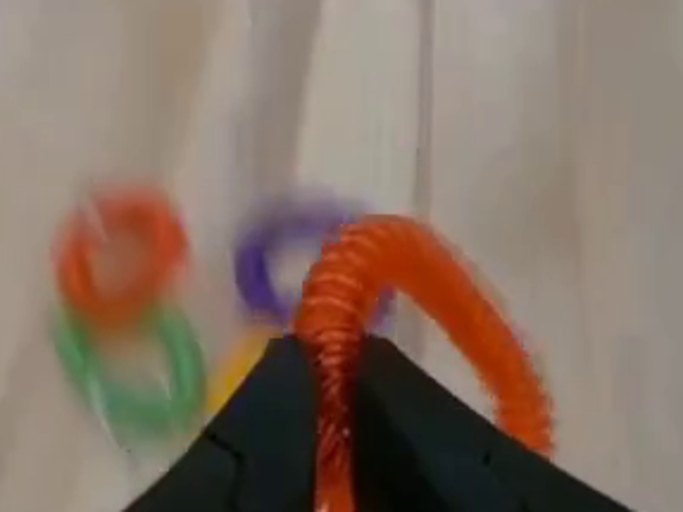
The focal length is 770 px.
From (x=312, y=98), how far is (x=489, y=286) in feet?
0.33

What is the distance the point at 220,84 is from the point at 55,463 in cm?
15.4

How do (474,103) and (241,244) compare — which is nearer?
(241,244)

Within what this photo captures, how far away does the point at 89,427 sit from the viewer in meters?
0.21

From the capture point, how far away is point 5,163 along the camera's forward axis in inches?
10.87

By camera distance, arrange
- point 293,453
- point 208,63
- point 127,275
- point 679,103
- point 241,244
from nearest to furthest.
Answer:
1. point 293,453
2. point 127,275
3. point 241,244
4. point 679,103
5. point 208,63

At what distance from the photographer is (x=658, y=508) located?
0.20 meters

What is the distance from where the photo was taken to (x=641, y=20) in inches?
11.65

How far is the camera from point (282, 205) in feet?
0.84

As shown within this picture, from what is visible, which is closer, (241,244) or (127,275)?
(127,275)

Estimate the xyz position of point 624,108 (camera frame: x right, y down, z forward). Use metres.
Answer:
(0.094, -0.050, 0.270)

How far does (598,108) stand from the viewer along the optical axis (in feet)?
0.89

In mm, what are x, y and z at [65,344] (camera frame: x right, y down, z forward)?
(-83, 27, 225)

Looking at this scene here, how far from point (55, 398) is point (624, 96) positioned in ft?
0.69

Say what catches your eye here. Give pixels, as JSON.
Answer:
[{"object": "purple ring", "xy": [293, 253]}, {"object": "red-orange coil ring", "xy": [422, 320]}]

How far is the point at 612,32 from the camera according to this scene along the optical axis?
0.29m

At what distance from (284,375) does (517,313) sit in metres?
0.15

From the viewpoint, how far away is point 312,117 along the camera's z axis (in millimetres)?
278
